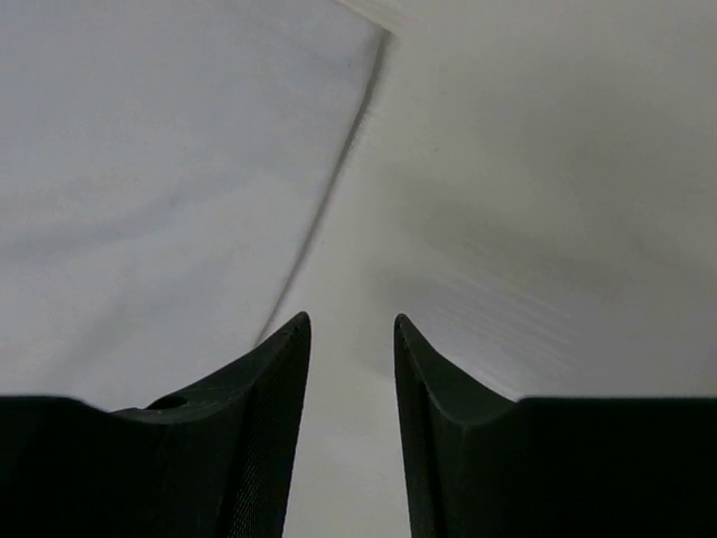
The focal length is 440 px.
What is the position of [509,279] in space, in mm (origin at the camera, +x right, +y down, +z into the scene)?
(65, 6, 202)

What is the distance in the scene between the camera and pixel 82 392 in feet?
0.803

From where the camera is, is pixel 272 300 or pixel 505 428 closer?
pixel 505 428

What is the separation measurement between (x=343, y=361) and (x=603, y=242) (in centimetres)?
13.4

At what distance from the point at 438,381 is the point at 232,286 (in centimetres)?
15.2

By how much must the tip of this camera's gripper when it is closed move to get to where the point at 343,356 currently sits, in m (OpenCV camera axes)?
(-0.007, 0.027, 0.074)

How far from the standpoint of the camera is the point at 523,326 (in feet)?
0.684

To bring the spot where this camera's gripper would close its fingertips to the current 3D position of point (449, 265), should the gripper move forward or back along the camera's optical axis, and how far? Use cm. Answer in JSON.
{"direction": "forward", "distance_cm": 5.3}

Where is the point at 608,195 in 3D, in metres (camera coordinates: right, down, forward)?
(0.102, -0.030, 0.186)

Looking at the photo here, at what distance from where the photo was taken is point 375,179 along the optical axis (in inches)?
7.59

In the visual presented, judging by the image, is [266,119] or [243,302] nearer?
[266,119]

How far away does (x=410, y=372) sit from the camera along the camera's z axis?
0.313 ft

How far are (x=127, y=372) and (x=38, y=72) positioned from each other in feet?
0.497

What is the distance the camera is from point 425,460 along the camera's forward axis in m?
0.071

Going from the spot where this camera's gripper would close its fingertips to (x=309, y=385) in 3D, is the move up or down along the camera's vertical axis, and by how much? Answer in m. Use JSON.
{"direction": "down", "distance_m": 0.043}

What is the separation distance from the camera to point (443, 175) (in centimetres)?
19.0

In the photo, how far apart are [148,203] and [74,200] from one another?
38 millimetres

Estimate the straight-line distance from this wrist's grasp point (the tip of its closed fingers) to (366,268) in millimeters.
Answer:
60

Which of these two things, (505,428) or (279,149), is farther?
(279,149)

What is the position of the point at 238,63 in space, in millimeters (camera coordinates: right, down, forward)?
(-54, -84, 182)

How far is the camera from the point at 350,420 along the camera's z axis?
0.235 metres

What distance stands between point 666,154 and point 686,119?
14 millimetres

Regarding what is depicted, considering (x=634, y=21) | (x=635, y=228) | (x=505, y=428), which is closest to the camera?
(x=505, y=428)

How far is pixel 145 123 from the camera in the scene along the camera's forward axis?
19.4cm

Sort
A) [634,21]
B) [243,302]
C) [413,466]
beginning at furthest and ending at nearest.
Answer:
[243,302], [634,21], [413,466]

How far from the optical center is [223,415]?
0.067 m

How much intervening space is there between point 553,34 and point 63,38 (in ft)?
0.666
